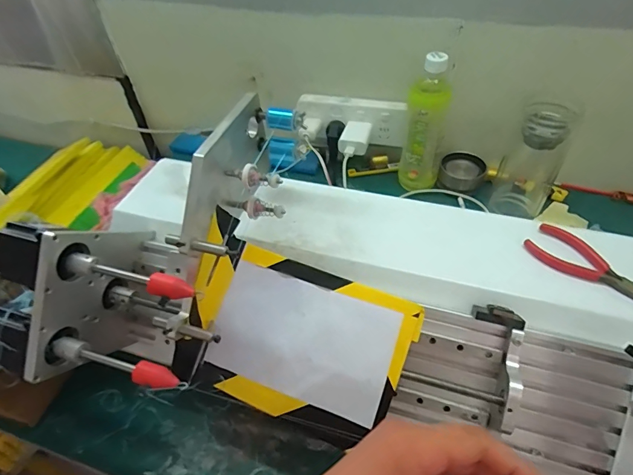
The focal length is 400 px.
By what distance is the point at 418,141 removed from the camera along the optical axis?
0.613 m

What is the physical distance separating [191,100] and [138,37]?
0.203 m

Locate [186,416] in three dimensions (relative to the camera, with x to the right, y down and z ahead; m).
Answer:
(-0.148, 0.203, 0.450)

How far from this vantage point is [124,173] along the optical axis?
798 millimetres

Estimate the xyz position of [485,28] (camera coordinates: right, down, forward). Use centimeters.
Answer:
(24.1, -29.8, 56.6)

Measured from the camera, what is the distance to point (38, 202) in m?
0.748

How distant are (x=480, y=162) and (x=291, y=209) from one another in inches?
14.77

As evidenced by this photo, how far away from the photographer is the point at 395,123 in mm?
668

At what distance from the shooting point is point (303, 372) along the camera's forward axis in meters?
0.374

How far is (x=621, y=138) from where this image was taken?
24.40 inches

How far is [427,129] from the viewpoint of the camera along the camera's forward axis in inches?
23.40

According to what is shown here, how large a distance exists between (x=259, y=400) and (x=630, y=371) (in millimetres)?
333

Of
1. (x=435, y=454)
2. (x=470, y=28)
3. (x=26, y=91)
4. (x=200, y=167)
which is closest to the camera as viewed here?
(x=435, y=454)

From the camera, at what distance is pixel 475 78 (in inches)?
24.51

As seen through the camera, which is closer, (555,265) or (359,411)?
(359,411)

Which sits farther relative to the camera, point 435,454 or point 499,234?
point 499,234

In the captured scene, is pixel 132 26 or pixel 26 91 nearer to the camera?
pixel 132 26

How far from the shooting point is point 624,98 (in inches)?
23.20

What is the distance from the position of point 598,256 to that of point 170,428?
0.488 m

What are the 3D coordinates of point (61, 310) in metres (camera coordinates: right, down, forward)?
(-0.253, 0.072, 0.392)

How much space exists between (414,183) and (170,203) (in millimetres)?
391

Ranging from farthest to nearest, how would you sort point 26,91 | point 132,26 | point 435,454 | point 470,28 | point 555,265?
point 26,91, point 132,26, point 470,28, point 555,265, point 435,454

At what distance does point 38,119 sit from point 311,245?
0.936 meters
